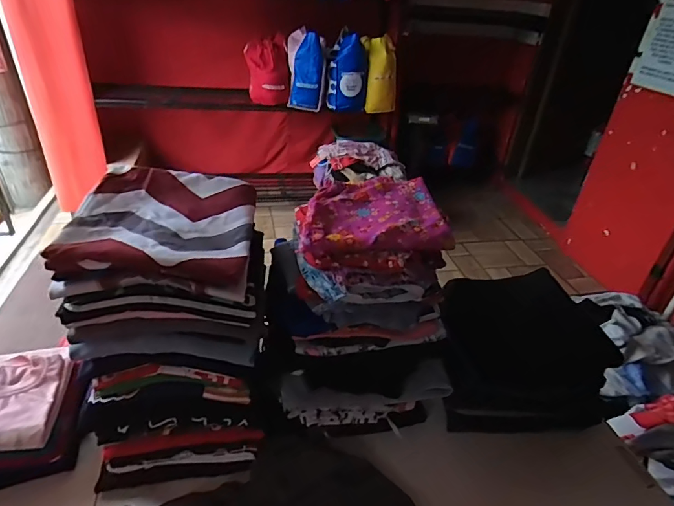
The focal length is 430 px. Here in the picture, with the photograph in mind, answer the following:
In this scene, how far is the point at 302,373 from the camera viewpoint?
0.658m

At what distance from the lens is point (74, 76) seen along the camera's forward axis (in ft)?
7.736

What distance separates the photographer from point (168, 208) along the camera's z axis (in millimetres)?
591

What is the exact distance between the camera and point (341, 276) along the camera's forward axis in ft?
1.862

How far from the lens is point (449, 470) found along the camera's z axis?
29.78 inches

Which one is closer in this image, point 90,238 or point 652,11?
point 90,238

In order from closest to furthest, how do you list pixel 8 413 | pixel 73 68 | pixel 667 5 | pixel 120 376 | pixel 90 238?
pixel 90 238, pixel 120 376, pixel 8 413, pixel 667 5, pixel 73 68

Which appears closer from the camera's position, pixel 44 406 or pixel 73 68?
pixel 44 406

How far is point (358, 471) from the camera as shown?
70.6cm

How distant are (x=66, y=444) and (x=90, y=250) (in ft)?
1.359

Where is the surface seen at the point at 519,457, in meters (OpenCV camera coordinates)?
(0.327, 0.368, 0.780)

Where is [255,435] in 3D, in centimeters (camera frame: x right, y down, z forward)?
(-12.6, 28.3, 67.4)

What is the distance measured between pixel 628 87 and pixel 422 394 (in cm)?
243.8

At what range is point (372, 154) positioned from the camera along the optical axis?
8.311 feet

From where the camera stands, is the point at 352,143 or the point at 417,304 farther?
the point at 352,143

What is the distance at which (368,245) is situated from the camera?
22.11 inches

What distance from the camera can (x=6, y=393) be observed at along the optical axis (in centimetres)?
68.7

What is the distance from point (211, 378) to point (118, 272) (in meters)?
0.204

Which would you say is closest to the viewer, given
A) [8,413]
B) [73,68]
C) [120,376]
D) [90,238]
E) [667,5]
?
[90,238]

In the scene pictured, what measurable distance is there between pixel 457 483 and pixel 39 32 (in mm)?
2745

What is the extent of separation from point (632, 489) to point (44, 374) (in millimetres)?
1011

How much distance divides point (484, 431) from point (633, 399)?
703 millimetres

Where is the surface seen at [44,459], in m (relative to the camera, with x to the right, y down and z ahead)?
(-0.436, 0.308, 0.647)
